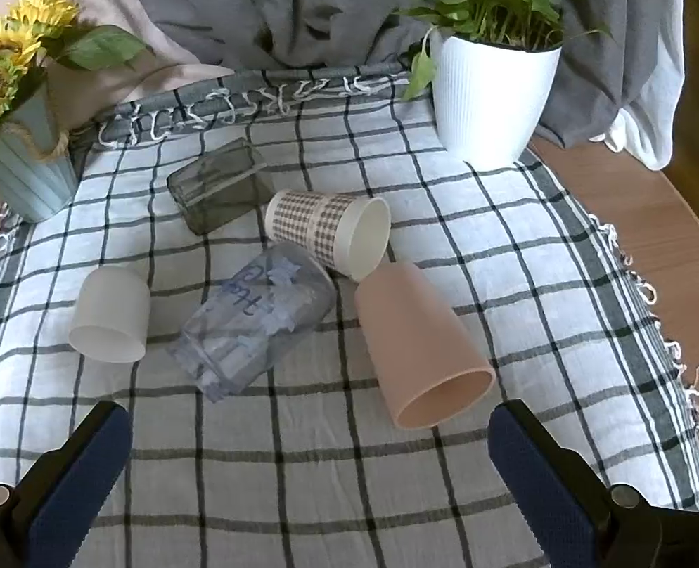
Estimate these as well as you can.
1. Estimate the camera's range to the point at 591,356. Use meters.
0.324 meters
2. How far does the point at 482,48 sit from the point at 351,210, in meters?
0.198 meters
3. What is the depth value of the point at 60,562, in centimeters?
5.9 centimeters
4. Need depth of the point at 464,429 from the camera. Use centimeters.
29.7 centimeters
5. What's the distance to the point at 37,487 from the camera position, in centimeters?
6.2 centimeters
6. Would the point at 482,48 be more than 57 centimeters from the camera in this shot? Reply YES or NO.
NO
